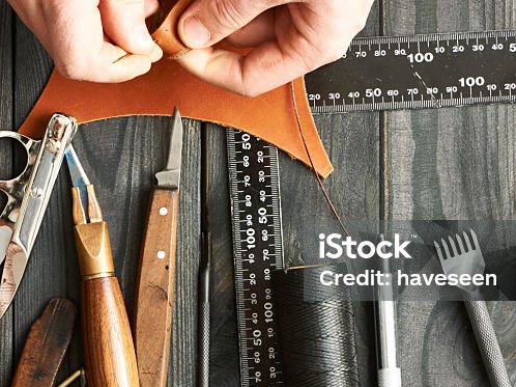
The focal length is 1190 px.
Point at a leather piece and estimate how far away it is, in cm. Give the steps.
Position in the image: (194, 104)
Opposite edges: (43, 91), (313, 123)
Size in the image = sqrt((313 - 43)^2 + (123 - 91)^2) = 272 px
Actual size ≈ 14.2 cm
Depth = focal length * actual size / size in the image = 1190 * 14.2 / 272 = 62.1 cm
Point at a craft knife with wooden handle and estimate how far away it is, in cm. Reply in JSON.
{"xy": [159, 286], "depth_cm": 61.4}
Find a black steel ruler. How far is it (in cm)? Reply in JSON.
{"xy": [257, 281], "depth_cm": 61.6}
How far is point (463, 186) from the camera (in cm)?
62.6
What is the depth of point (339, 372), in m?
0.595
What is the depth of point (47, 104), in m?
0.624
